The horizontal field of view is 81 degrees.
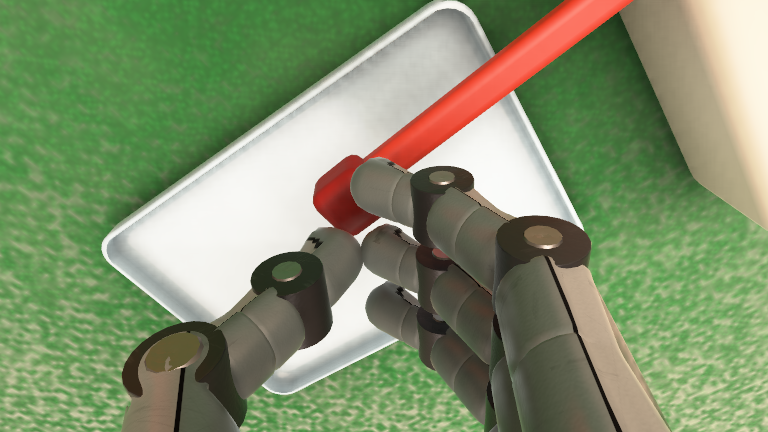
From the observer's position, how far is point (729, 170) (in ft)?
0.46

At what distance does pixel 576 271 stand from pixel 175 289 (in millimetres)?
174

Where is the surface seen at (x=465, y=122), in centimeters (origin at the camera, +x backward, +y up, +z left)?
(-12.4, 2.6, -2.2)

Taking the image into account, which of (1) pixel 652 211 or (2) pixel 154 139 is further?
(1) pixel 652 211

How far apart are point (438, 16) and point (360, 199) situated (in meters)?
0.07

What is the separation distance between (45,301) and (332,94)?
159mm

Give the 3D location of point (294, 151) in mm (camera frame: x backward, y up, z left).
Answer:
(-166, 24, 33)

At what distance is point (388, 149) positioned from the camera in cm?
12.8

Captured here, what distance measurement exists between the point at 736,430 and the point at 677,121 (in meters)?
0.23

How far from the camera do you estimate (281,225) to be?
7.15 inches

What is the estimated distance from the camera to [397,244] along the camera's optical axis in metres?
0.11

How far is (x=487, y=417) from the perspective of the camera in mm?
95

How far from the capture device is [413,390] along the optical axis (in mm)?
241

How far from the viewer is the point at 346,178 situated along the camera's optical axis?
0.12 meters

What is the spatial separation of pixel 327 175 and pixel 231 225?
68mm

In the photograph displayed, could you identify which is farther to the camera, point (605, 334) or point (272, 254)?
point (272, 254)

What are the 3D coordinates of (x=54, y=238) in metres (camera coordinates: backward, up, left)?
(-0.183, -0.009, 0.133)

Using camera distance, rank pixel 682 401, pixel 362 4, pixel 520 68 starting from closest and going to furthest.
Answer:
pixel 520 68 < pixel 362 4 < pixel 682 401

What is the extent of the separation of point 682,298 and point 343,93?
7.31 inches

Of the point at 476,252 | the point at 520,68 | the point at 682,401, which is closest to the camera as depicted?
the point at 476,252

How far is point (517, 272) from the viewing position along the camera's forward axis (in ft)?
0.22

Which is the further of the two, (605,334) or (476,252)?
(476,252)

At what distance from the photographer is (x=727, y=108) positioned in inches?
4.75
